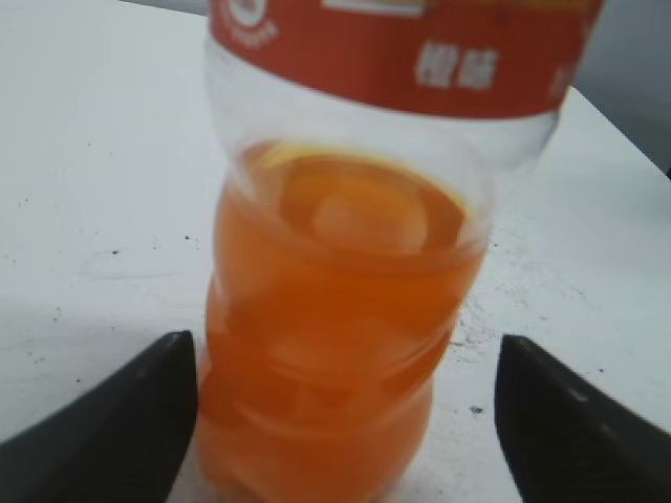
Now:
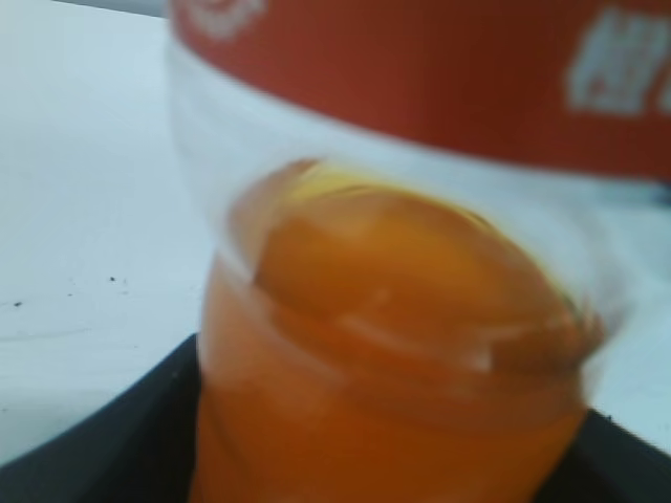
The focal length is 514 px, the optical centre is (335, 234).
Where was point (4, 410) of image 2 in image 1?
[112, 327]
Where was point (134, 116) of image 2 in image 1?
[197, 105]
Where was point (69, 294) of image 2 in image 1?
[154, 247]
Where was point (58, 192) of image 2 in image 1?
[138, 166]
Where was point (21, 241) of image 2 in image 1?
[113, 204]
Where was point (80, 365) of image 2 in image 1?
[166, 299]
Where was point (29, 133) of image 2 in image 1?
[111, 117]
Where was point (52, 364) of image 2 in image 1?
[145, 297]
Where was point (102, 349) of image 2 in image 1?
[182, 288]
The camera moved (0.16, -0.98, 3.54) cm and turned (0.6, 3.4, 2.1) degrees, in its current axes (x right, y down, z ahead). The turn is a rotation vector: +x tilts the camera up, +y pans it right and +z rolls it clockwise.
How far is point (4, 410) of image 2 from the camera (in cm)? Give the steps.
Same point in image 1: (112, 327)
Lens distortion: small
Corrected for the turn = (112, 327) rotated by (-0.6, -3.4, -2.1) degrees = (78, 344)
Shift in x = 78 - 4 = 74 px
Pixels from centre = 78 - 335 = -257 px
Depth = (focal length · move right - pixels from centre · move ahead) / shift = (514 · 0.16 - (-257) · 3.54) / 74 = (82.24 - (-909.78)) / 74 = 992.02 / 74 = 13.4 cm
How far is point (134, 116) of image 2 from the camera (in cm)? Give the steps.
Same point in image 1: (197, 105)
Lens distortion: small
Corrected for the turn = (197, 105) rotated by (-0.6, -3.4, -2.1) degrees = (159, 114)
Shift in x = 159 - 134 = 25 px
Pixels from centre = 159 - 335 = -176 px
Depth = (focal length · move right - pixels from centre · move ahead) / shift = (514 · 0.16 - (-176) · 3.54) / 25 = (82.24 - (-623.04)) / 25 = 705.28 / 25 = 28.2 cm
